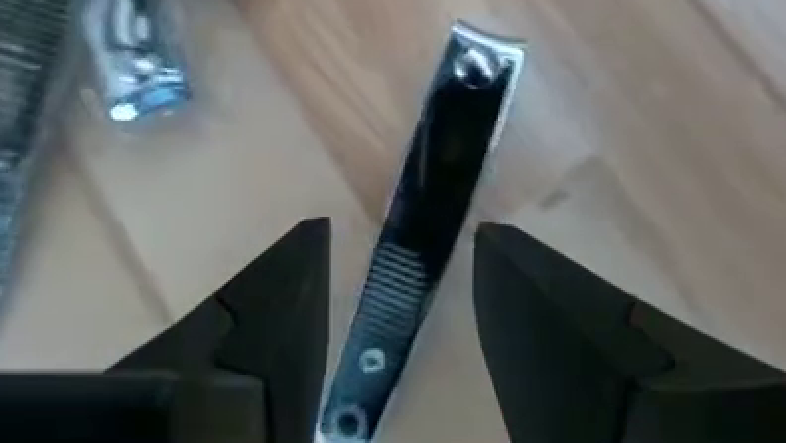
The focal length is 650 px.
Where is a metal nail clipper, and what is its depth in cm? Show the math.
Location: (425, 219)
Endpoints: (381, 231), (450, 256)
Size in pixels = sqrt((450 - 381)**2 + (256 - 231)**2) = 73 px
Actual size ~ 1.3 cm
Depth = focal length * actual size / size in pixels = 650 * 1.3 / 73 = 11.6 cm
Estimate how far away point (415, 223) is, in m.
0.118
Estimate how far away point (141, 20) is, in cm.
12.6
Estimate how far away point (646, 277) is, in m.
0.121
